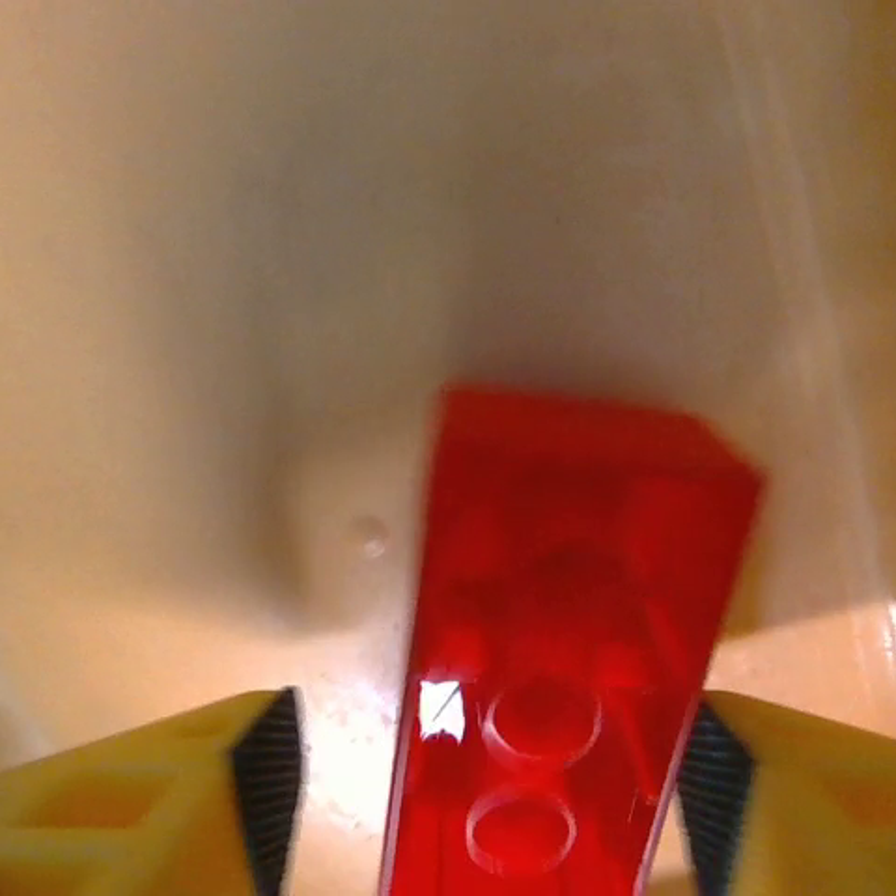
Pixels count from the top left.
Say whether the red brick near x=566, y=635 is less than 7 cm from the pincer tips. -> Yes
